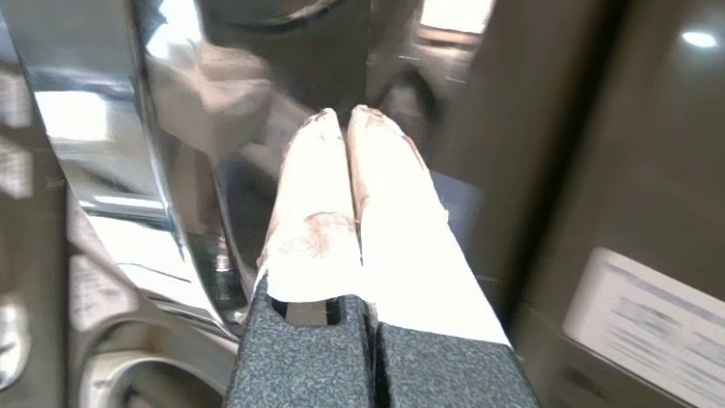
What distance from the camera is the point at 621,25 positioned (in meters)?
0.509

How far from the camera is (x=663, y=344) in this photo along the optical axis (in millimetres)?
537

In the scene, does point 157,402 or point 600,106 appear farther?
point 157,402

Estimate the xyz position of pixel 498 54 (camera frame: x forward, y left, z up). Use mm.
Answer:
(552, -116, 131)

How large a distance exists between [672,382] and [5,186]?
1.020 m

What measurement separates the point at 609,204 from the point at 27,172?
0.897m

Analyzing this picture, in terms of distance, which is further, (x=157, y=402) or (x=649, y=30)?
(x=157, y=402)

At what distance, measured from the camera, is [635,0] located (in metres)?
0.492

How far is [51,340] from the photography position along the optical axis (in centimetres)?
116.2

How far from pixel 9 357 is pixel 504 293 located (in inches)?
40.97

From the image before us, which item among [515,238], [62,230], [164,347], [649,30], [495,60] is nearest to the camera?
[649,30]

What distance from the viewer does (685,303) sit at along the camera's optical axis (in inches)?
20.39

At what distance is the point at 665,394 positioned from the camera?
0.549 metres

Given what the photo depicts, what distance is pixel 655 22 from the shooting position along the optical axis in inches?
18.91

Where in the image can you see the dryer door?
(88,47)

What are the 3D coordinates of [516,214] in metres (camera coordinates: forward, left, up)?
(0.617, -0.144, -0.009)

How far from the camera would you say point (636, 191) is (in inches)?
20.20

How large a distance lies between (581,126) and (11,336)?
44.53 inches
